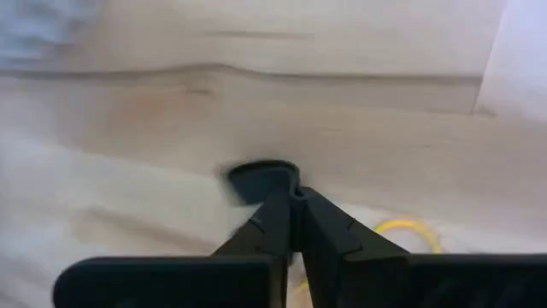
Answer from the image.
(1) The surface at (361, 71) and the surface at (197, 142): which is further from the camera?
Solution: surface at (197, 142)
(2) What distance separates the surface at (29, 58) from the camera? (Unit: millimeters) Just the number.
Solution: 171
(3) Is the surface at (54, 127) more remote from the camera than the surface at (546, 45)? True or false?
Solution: True.
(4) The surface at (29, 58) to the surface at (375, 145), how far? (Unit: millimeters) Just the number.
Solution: 209
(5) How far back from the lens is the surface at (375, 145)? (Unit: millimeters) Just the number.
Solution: 112
